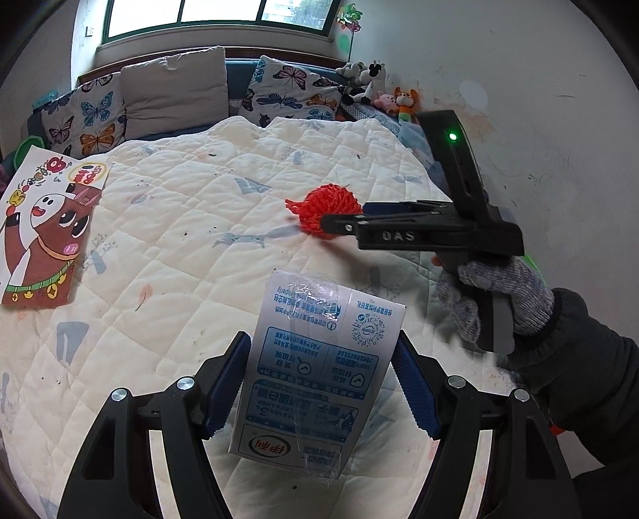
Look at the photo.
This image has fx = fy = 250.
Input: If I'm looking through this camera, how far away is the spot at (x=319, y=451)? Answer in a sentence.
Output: The depth of the spot at (x=319, y=451) is 10.0 cm.
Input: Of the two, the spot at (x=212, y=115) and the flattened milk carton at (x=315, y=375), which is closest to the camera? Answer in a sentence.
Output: Between the spot at (x=212, y=115) and the flattened milk carton at (x=315, y=375), the one closer to the camera is the flattened milk carton at (x=315, y=375).
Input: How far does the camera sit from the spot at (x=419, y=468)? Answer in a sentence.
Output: Measured from the camera, the spot at (x=419, y=468) is 14.3 cm away.
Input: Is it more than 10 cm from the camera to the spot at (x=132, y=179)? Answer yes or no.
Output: Yes.
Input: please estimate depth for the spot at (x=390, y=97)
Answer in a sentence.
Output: The estimated depth of the spot at (x=390, y=97) from the camera is 119.3 cm.
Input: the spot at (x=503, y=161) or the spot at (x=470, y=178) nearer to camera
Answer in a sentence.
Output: Between the spot at (x=503, y=161) and the spot at (x=470, y=178), the one closer to the camera is the spot at (x=470, y=178).
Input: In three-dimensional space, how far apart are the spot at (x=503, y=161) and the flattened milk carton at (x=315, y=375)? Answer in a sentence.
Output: The flattened milk carton at (x=315, y=375) lies at a distance from the spot at (x=503, y=161) of about 129.1 cm.
